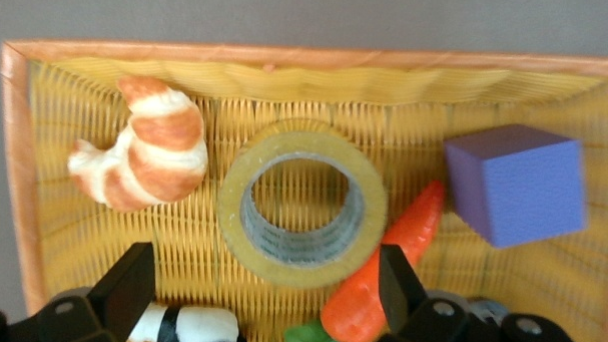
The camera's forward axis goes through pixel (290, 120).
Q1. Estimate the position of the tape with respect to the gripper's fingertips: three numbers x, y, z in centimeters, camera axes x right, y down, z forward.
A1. (3.0, 3.4, 11.0)

